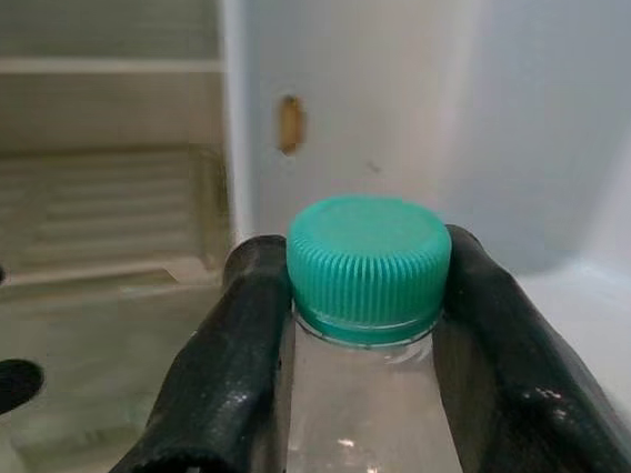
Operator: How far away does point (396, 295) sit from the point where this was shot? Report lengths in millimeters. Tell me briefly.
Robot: Point (396, 295) appears at a camera distance of 70 millimeters.
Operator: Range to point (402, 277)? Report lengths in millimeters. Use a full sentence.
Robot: From the viewpoint of this photo, point (402, 277) is 69 millimeters away.
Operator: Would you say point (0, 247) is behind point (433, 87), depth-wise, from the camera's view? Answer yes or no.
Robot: Yes
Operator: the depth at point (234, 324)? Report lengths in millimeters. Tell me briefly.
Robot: The photo places point (234, 324) at a depth of 64 millimeters.
